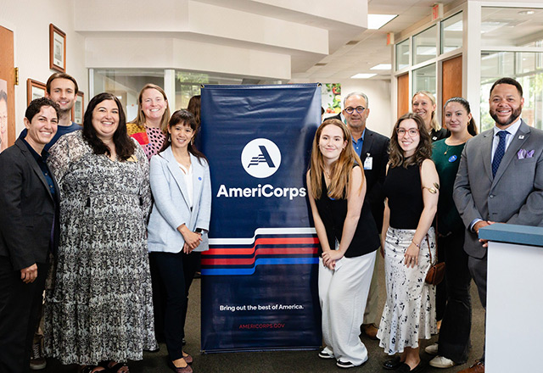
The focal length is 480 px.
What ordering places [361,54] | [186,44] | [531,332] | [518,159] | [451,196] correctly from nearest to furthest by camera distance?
[531,332] < [518,159] < [451,196] < [186,44] < [361,54]

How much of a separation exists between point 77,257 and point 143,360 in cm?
94

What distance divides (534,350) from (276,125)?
191 centimetres

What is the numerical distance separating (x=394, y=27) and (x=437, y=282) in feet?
25.8

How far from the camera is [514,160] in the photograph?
254cm

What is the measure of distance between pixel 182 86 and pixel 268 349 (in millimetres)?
4251

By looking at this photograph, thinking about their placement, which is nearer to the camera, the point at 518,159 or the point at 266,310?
the point at 518,159

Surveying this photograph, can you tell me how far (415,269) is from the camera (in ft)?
8.95

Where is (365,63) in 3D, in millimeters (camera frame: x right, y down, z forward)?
(2619, -3449, 13336)

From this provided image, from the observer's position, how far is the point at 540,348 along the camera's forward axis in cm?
162

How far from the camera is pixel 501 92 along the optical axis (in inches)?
104

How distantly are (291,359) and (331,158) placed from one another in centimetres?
131

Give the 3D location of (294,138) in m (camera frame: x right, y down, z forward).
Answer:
(0.15, -0.31, 3.06)

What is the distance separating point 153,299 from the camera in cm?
309

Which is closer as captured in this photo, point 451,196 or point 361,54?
point 451,196

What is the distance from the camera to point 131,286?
2.64 m

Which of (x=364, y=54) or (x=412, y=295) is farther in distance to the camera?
(x=364, y=54)

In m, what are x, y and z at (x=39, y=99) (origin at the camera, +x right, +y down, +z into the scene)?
(-1.23, -0.46, 2.54)

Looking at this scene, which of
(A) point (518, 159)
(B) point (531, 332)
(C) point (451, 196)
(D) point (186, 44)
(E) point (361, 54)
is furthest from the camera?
(E) point (361, 54)

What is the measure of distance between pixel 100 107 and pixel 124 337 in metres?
1.27

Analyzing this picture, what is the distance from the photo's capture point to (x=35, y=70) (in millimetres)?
4355

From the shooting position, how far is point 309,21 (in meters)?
7.18

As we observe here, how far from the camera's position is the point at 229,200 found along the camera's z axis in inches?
120
